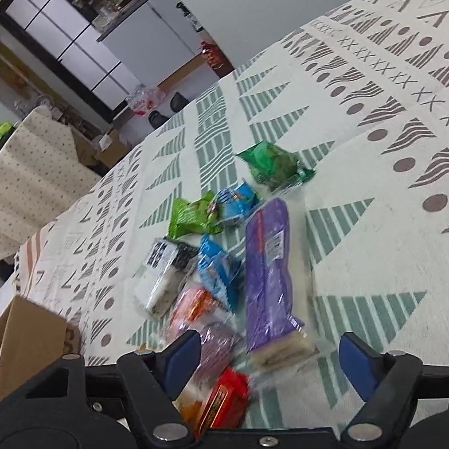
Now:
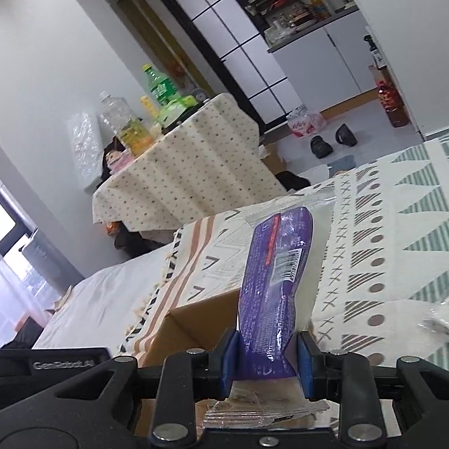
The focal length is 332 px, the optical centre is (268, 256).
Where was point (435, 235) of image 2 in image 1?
[165, 205]
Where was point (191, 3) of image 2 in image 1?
[22, 13]
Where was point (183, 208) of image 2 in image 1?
[19, 231]
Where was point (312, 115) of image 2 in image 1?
[150, 91]
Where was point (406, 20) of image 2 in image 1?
out of view
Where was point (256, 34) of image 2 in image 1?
[87, 25]
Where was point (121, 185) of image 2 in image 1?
out of view
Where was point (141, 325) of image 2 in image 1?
hidden
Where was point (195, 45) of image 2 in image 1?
[31, 53]
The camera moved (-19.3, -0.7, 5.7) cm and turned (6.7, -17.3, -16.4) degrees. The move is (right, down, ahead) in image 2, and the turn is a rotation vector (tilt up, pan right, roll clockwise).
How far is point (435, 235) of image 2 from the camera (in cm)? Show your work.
Match in image 1: (165, 205)
Lens distortion: too large to triangulate
Estimated depth ≈ 36.2 cm
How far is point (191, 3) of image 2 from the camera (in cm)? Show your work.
Match in image 1: (22, 13)
Lens distortion: too large to triangulate
Estimated depth ≈ 248.4 cm
